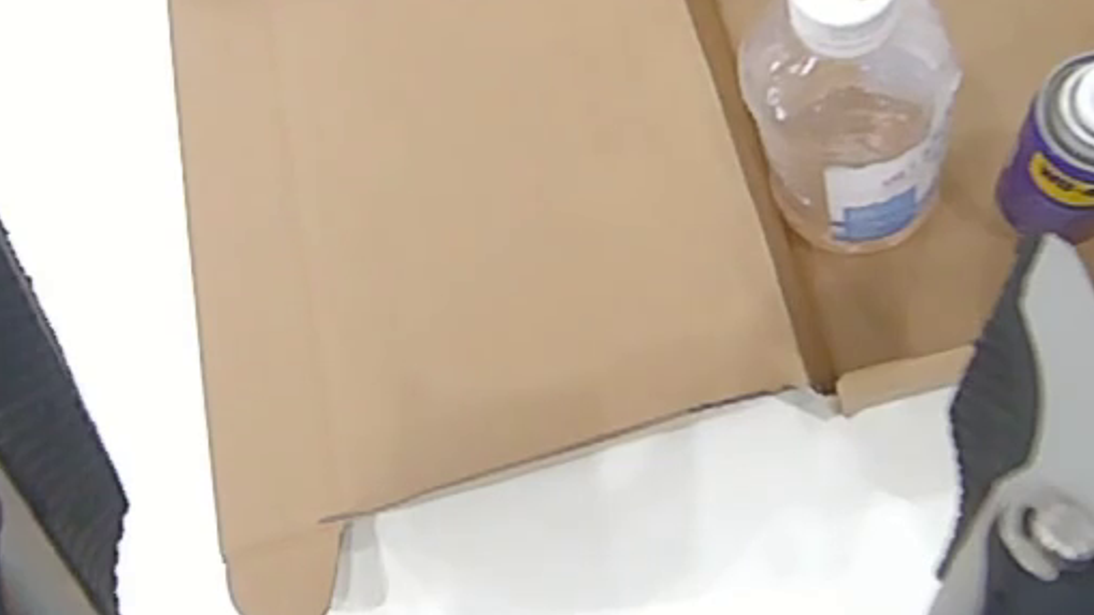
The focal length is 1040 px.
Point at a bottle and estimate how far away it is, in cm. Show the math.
Pixel: (845, 72)
Endpoints: (758, 120), (952, 58)
Apparent size = √((952 - 758)² + (120 - 58)²) = 204 px
Physical size ≈ 6.1 cm
Distance from the camera = focal length · physical size / apparent size = 1040 · 6.1 / 204 = 31.1 cm
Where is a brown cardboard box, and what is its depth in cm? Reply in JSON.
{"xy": [473, 173], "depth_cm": 44.8}
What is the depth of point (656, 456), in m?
0.43
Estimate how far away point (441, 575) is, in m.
0.45
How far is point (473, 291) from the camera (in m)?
0.43
